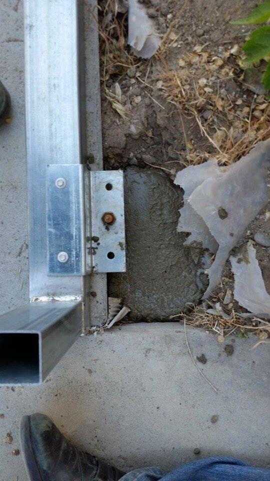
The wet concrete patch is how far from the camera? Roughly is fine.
82 centimeters
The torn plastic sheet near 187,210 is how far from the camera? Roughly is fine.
79 centimeters
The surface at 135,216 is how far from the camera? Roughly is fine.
81 centimeters
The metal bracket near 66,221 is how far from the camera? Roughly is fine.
71 centimeters
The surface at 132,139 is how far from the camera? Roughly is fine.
80 centimeters
